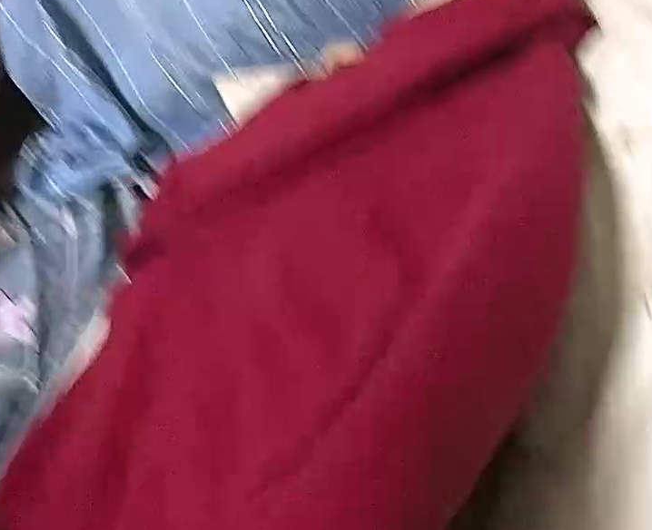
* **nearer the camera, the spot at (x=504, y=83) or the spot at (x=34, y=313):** the spot at (x=504, y=83)
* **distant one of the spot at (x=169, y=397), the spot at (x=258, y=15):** the spot at (x=258, y=15)
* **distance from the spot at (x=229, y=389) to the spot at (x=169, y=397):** 1.9 in
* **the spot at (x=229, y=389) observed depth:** 9.6 in
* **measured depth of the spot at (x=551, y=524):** 5.0 in
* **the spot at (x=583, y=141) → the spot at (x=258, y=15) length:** 16.8 in
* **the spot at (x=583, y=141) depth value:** 7.8 in
